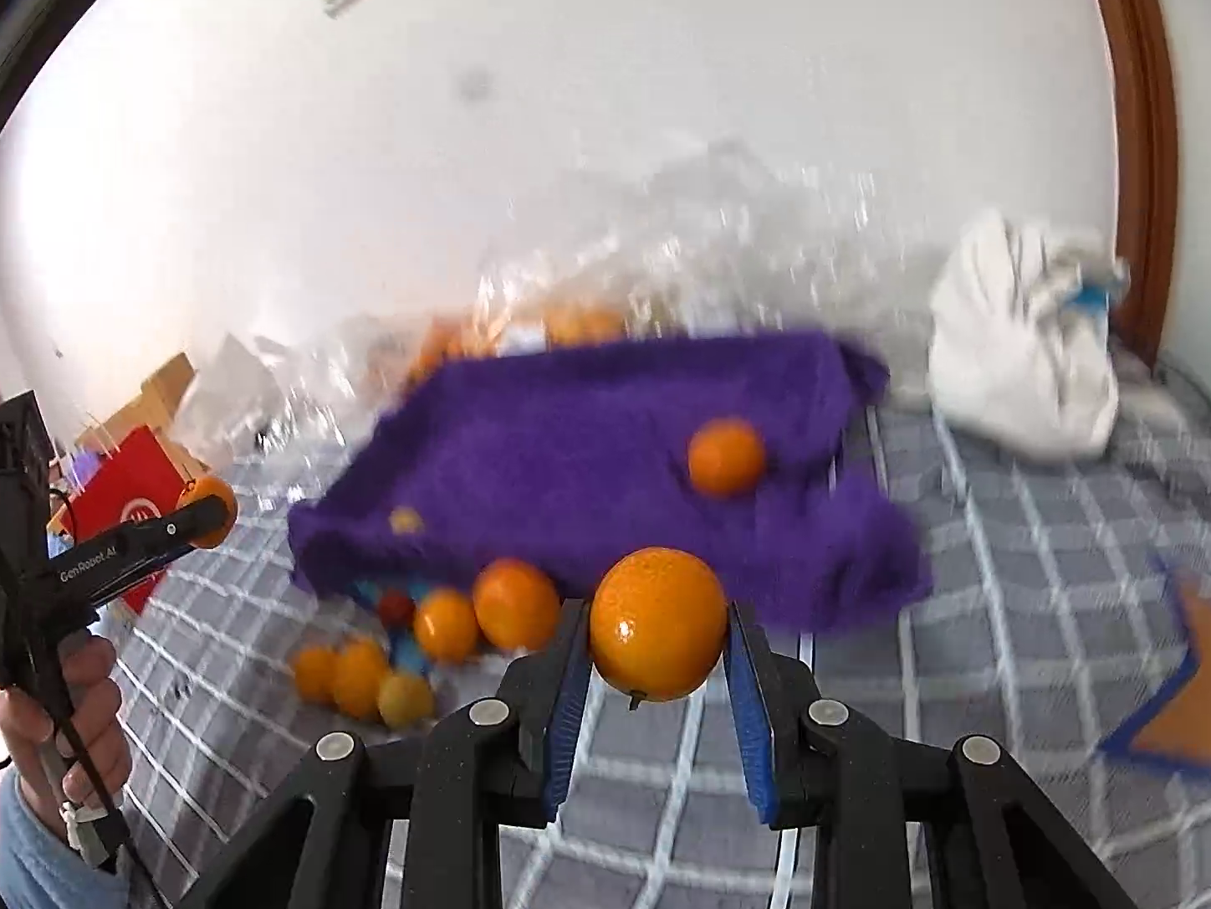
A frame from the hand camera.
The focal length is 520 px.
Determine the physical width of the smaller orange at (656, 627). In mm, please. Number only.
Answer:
30
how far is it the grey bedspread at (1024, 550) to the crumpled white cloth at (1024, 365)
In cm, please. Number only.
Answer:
10.0
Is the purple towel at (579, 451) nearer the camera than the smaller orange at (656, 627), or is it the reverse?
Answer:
smaller orange
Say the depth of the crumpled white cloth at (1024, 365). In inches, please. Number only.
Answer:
8.8
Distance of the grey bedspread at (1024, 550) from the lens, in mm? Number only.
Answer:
204
